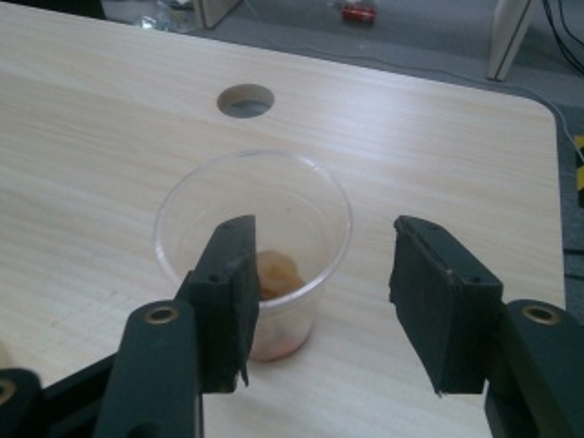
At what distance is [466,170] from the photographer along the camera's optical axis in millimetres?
294

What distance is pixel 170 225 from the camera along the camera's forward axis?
14.8 centimetres

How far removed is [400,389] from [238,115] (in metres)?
0.243

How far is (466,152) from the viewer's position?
307mm

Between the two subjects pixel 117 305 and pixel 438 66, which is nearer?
pixel 117 305

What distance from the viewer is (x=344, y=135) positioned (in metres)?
0.318

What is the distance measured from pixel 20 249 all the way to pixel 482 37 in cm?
184.8

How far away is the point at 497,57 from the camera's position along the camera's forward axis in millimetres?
1425

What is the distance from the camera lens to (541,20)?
5.536 feet

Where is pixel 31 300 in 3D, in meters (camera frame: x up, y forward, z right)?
(-0.048, 0.231, -0.153)

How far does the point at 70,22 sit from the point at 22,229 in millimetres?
289

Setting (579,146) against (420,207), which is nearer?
(420,207)

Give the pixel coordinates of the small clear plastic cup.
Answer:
[261, 239]

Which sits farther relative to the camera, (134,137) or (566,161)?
(566,161)

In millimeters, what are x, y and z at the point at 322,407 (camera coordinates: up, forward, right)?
(-93, 195, 15)

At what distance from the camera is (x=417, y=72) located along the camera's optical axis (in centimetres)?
149.2

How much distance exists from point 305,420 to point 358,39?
1.689m

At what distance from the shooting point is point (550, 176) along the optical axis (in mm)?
291
